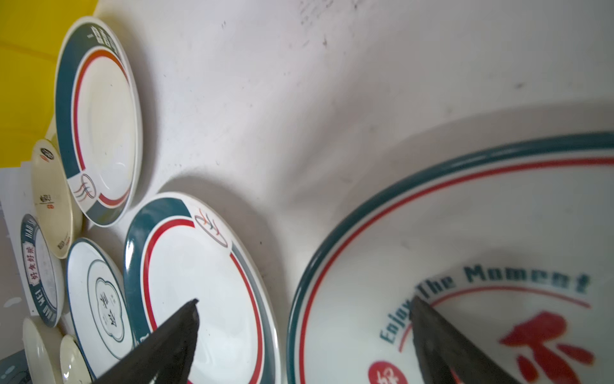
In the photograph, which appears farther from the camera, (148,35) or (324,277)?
(148,35)

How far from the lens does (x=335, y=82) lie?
10.9 cm

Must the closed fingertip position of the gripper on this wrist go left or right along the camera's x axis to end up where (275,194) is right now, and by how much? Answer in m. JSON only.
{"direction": "left", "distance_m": 0.018}

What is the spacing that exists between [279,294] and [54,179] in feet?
1.32

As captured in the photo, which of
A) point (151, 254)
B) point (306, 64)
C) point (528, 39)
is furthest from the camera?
point (151, 254)

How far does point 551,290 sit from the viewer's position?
7.9 centimetres

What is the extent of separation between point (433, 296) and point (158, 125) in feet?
0.73

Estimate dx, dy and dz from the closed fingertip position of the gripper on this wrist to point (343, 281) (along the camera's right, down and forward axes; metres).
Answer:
(0.020, -0.007, 0.013)

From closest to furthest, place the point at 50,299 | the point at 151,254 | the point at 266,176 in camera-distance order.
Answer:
the point at 266,176 < the point at 151,254 < the point at 50,299

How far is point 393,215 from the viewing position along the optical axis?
0.316ft

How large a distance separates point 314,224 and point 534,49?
11.0 cm

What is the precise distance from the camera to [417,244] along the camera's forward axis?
0.10 meters

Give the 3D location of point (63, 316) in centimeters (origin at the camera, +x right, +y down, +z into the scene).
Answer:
(-41.8, 20.5, 36.9)

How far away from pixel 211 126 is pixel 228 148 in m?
0.02

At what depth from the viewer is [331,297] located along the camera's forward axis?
11.0 cm

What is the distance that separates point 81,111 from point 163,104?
15.5 centimetres

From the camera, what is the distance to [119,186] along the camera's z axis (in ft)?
0.72

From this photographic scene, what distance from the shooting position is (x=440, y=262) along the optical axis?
0.09 m

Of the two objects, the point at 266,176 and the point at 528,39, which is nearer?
the point at 528,39

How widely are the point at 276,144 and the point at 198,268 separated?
12.3 cm

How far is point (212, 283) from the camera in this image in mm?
172

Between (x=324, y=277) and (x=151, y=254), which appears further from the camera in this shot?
(x=151, y=254)

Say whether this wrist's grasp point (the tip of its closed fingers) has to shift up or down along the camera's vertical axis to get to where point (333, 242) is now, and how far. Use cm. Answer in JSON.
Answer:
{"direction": "up", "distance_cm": 2.5}

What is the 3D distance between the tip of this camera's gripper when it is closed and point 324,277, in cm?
2.0

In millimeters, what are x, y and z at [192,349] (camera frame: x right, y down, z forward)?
(-47, 62, 88)

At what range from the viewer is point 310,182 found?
0.399 feet

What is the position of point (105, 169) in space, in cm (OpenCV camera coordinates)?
(-21.7, -2.0, 23.3)
